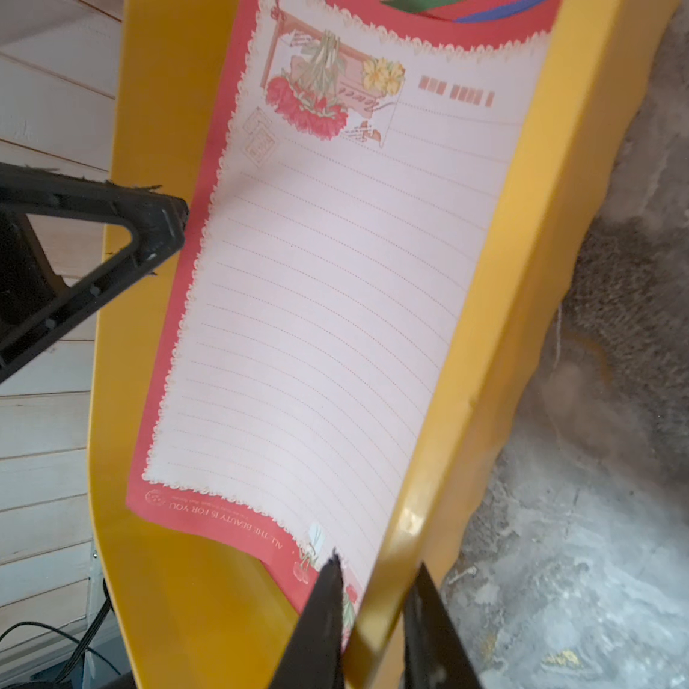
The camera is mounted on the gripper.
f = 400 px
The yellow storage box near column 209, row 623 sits 17.1 cm from the gripper's fingertips.
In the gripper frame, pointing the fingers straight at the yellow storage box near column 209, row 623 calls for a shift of 9.0 cm left and 12.7 cm down.
